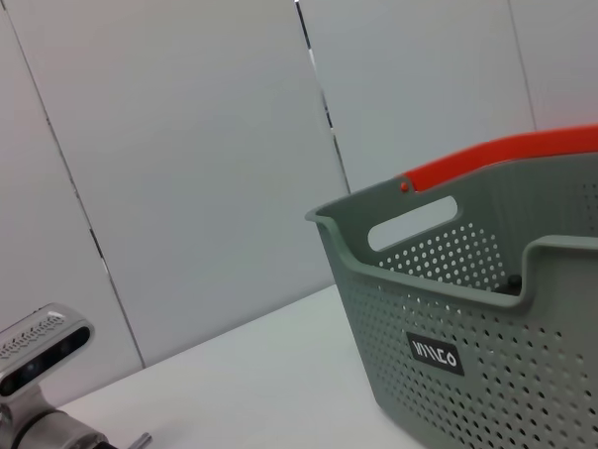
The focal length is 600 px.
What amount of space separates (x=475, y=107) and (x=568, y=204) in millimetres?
170

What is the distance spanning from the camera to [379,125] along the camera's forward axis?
85.6 cm

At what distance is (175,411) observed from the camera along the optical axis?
69.3cm

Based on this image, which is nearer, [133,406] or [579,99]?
[579,99]

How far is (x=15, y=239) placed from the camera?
810 mm

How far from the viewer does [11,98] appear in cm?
79.2

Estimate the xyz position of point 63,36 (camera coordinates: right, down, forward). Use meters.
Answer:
(-0.311, -0.250, 0.804)

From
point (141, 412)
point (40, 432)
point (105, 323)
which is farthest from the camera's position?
point (105, 323)

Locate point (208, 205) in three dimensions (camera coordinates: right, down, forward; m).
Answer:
(-0.134, -0.028, 0.887)

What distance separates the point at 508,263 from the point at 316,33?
0.470 m

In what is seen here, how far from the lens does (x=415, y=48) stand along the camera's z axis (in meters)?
0.750

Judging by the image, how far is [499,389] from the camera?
1.191 feet

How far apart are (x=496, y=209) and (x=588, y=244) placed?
377 millimetres

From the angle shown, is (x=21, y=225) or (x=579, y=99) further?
(x=21, y=225)

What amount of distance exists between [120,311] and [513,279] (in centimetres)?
53.5

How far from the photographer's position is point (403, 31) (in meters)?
0.758

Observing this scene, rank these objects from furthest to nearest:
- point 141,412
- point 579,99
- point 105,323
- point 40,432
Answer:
point 105,323 → point 141,412 → point 579,99 → point 40,432

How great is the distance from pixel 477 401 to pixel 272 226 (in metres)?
0.568

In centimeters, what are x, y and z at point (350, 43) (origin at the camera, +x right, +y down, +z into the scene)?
(7.4, -25.7, 85.2)

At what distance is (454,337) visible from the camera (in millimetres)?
386

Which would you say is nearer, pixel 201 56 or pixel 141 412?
pixel 141 412

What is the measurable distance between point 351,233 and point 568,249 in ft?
1.007

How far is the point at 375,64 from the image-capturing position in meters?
0.822
